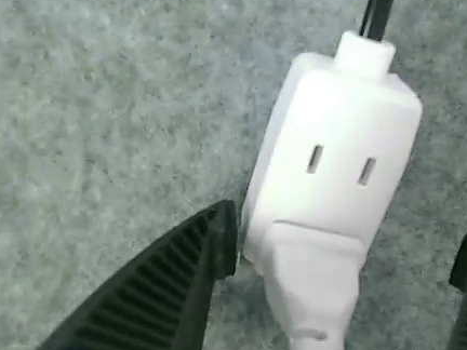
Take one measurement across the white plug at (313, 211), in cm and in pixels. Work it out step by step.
Actual span ~ 3.1 cm
Edge pixels: (247, 194), (377, 229)
Apparent span = sqrt((377 - 247)**2 + (229 - 194)**2) = 135 px
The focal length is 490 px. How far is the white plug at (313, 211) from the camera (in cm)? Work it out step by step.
Depth = focal length * actual span / apparent span = 490 * 3.1 / 135 = 11.3 cm
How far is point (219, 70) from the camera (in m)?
0.13
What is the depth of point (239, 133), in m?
0.13
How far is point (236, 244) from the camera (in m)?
0.12
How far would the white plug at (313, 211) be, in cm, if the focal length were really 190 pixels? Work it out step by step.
Depth = focal length * actual span / apparent span = 190 * 3.1 / 135 = 4.4 cm
